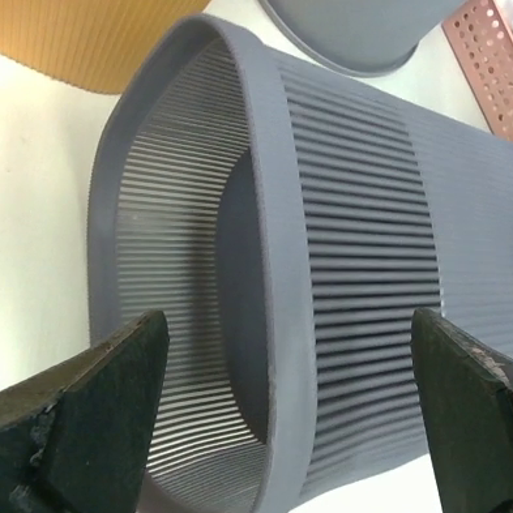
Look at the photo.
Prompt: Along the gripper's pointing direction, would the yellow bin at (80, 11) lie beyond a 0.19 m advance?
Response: yes

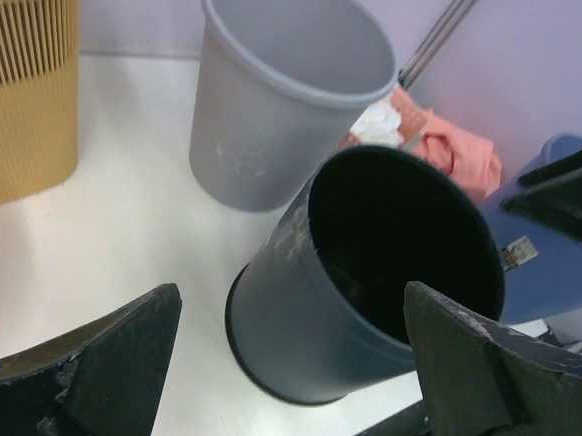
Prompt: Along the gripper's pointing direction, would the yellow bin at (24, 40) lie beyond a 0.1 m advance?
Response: yes

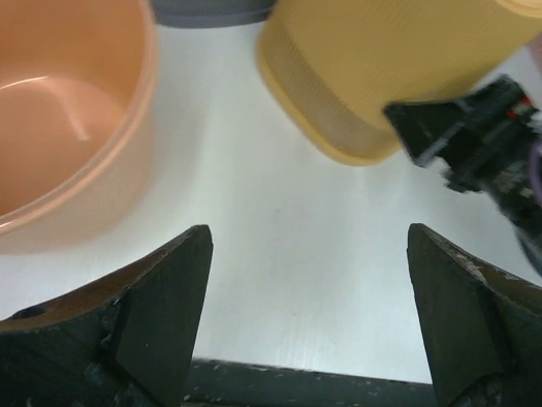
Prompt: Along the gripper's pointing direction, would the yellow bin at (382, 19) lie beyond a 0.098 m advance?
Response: yes

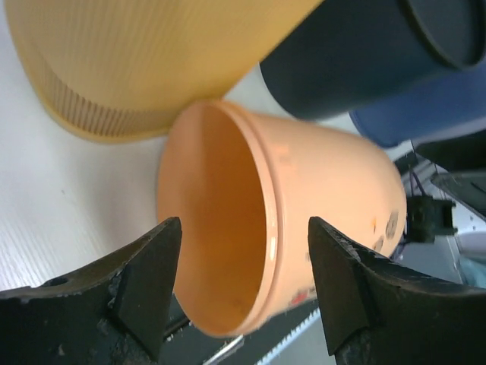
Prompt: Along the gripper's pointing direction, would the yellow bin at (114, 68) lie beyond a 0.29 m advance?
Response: no

